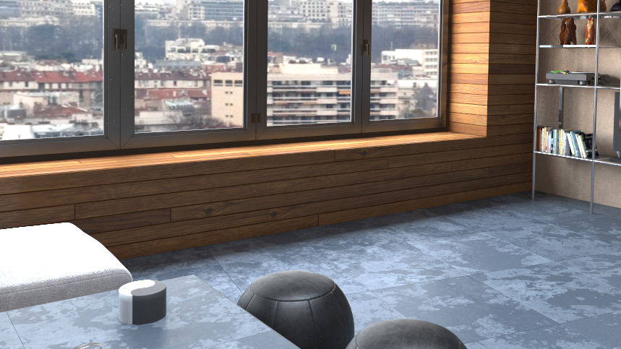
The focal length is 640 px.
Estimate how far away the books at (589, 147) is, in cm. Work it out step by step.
Edge pixels: (583, 132), (589, 158)
Real size ≈ 21.3 cm
Size in pixels = √((589 - 583)² + (158 - 132)²) = 27 px
Depth = focal length · real size / size in pixels = 640 · 21.3 / 27 = 504.9 cm
